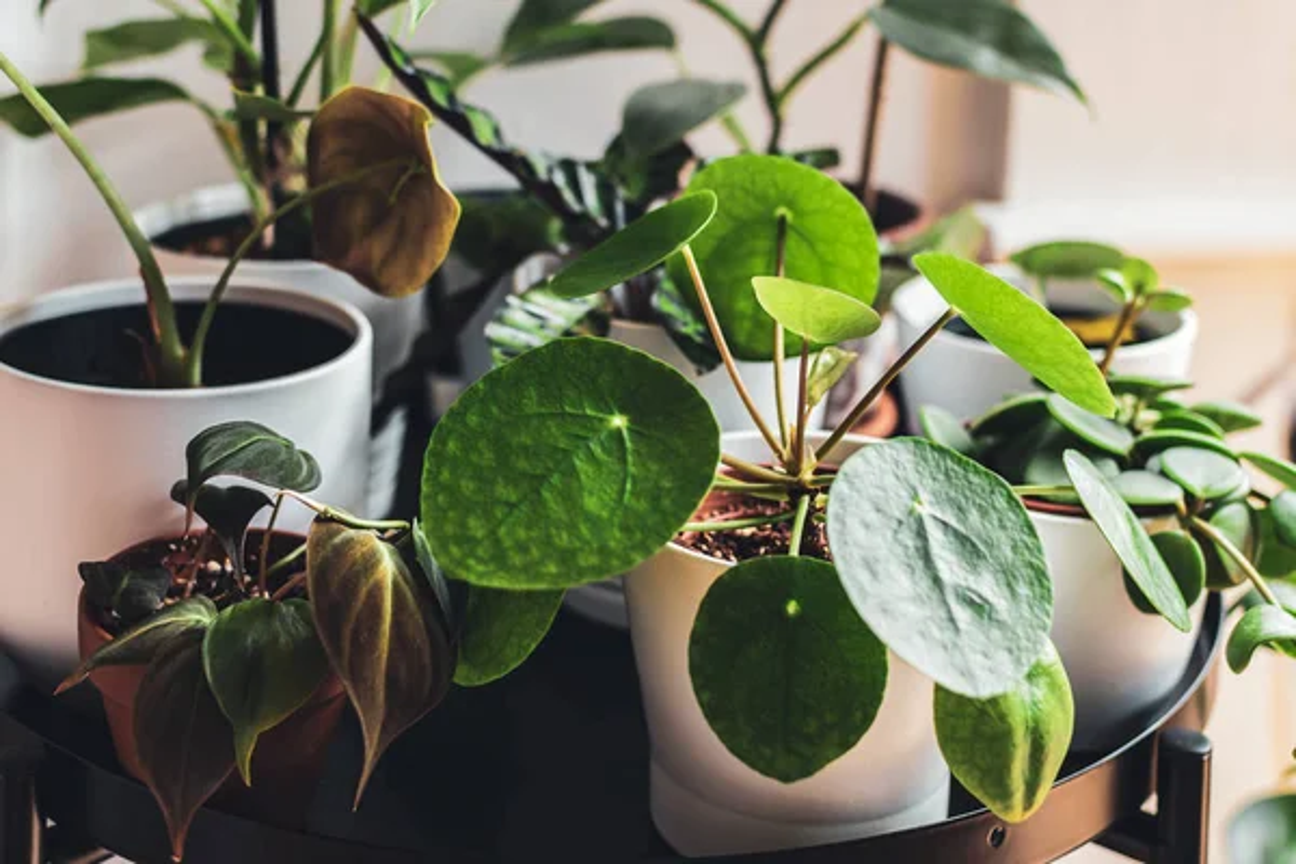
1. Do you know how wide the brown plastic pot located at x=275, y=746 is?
~92 millimeters
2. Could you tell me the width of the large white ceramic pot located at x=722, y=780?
~118 millimeters
